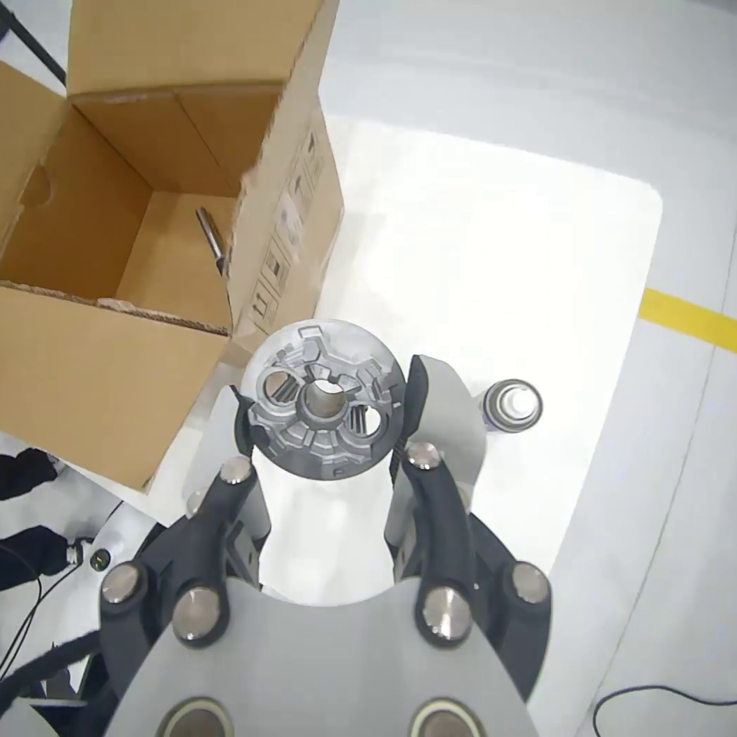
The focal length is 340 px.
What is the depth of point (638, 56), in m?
1.08
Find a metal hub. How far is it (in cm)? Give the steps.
Position in the image: (328, 375)
Endpoints: (302, 321), (351, 475)
Span in pixels = sqrt((351 - 302)^2 + (475 - 321)^2) = 162 px
Physical span: about 5.6 cm
Distance from the camera = focal length * physical span / span in pixels = 340 * 5.6 / 162 = 11.8 cm
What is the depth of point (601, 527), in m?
0.84
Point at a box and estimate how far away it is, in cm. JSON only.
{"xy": [101, 318], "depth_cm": 27.6}
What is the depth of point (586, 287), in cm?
36.3
